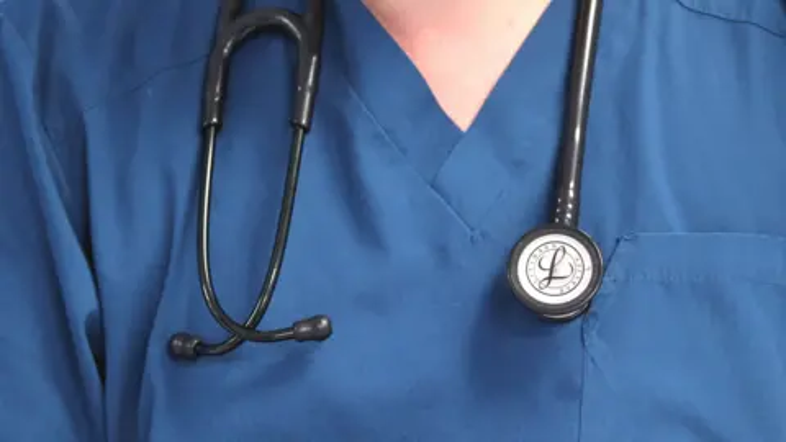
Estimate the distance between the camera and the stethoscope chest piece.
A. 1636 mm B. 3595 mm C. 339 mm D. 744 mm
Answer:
D.
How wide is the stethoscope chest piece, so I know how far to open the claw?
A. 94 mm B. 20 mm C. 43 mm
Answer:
C.
